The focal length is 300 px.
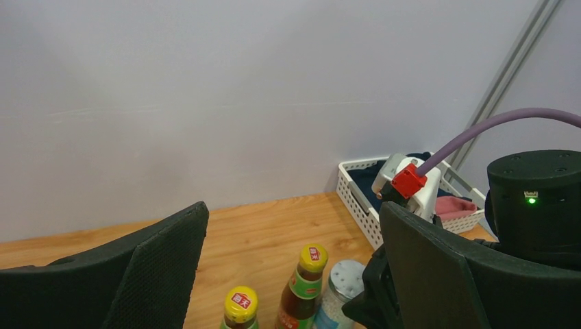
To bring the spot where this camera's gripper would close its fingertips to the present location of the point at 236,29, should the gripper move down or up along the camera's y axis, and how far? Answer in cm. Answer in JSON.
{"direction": "up", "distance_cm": 21.9}

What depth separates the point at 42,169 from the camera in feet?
1.467

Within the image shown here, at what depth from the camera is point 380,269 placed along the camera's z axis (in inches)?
9.27

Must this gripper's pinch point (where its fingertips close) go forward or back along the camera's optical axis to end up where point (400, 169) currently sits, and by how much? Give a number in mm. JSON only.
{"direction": "forward", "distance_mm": 97}

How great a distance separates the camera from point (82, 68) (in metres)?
0.388

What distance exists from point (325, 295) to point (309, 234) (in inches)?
8.98

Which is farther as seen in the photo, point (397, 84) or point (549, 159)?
point (397, 84)

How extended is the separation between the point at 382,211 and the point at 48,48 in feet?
1.460

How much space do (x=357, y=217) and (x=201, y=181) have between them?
1.092ft

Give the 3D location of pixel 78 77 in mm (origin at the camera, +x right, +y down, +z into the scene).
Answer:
(-292, -120, 392)

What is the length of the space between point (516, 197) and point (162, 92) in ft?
1.470

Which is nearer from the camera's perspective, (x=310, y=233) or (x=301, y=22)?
(x=301, y=22)

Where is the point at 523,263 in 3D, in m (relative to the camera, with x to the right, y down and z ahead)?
(0.057, 0.024, 0.073)

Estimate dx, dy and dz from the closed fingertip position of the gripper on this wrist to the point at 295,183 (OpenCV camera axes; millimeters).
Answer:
(0, 17, 514)

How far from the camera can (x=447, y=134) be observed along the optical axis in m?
0.762

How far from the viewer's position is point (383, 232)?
0.472 feet

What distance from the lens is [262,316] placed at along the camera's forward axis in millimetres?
463

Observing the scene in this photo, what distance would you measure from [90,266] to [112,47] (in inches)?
16.46

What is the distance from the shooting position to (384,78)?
1.898ft

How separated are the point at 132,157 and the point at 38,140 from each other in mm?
122

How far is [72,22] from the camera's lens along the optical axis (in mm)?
356

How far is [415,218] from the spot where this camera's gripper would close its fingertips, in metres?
0.058

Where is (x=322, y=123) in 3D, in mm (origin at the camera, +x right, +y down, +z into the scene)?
(53, -87, 591)

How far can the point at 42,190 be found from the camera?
46.5 centimetres

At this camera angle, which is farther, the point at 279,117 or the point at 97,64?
the point at 279,117

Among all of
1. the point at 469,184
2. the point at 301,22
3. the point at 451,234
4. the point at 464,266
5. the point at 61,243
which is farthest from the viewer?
the point at 469,184

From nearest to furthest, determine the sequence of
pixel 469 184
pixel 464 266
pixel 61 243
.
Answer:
1. pixel 464 266
2. pixel 61 243
3. pixel 469 184
